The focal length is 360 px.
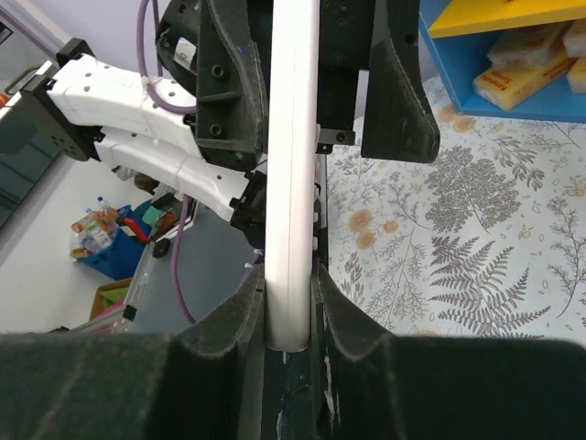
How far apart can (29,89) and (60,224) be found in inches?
81.03

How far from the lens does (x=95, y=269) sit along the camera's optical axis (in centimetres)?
214.7

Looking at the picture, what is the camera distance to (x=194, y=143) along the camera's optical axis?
355 millimetres

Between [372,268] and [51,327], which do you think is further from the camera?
[51,327]

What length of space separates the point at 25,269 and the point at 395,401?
238.3 cm

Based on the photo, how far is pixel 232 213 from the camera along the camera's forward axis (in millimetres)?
469

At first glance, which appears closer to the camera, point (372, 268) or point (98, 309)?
point (372, 268)

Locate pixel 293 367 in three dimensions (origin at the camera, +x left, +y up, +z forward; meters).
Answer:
(0.000, -0.182, 0.456)

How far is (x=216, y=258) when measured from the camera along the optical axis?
720 mm

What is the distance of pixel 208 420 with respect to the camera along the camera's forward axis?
0.160 feet

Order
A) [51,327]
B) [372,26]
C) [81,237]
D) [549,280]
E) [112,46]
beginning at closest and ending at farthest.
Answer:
[372,26], [549,280], [112,46], [51,327], [81,237]

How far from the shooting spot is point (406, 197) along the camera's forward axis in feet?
1.642

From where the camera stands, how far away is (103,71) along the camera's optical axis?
380mm

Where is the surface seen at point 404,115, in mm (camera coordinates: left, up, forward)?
(-50, 49, 162)

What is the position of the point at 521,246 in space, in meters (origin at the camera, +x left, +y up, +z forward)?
(-0.235, -0.023, 0.367)

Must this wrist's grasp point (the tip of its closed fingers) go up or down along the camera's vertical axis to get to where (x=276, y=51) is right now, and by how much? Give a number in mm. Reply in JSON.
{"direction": "up", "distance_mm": 78}

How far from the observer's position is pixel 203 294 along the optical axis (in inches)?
26.55

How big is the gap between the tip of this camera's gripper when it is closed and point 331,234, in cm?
40.7

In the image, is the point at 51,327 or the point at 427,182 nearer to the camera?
the point at 427,182

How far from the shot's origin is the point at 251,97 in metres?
0.136

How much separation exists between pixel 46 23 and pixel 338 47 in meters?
0.669

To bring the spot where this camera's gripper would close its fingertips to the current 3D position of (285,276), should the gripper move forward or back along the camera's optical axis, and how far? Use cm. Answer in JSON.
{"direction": "back", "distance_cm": 2.7}

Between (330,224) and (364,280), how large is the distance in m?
0.130

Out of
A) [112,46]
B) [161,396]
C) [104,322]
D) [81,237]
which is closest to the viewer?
[161,396]

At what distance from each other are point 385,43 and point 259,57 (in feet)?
0.229

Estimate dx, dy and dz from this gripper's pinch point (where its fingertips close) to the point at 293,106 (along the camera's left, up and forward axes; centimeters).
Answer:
(-0.1, 5.9, -2.7)

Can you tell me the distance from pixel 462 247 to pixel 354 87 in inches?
10.48
